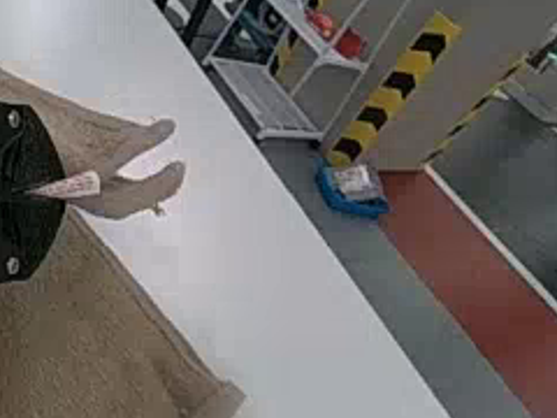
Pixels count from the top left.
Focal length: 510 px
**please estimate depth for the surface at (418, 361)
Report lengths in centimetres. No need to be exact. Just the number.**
177

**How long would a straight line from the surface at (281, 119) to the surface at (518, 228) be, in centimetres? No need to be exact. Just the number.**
172

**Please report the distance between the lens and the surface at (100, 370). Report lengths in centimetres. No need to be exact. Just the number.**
26

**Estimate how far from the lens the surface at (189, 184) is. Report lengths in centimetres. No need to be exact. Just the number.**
42

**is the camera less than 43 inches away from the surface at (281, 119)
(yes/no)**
no

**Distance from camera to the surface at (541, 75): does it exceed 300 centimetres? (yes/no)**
yes

